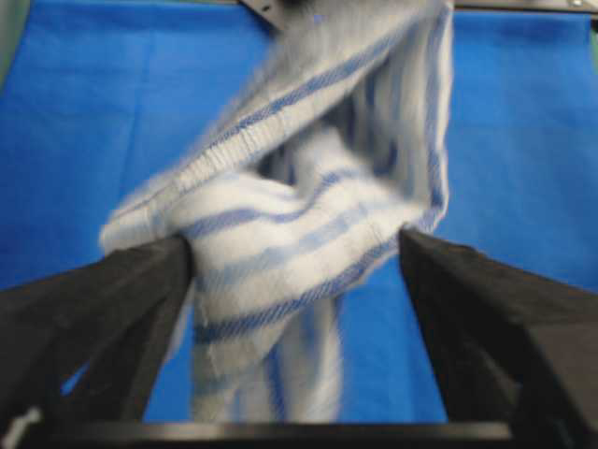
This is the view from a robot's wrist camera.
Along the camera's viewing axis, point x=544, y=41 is 756 mm out.
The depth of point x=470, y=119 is 677 mm.
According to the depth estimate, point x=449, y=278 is 122 mm from the camera.
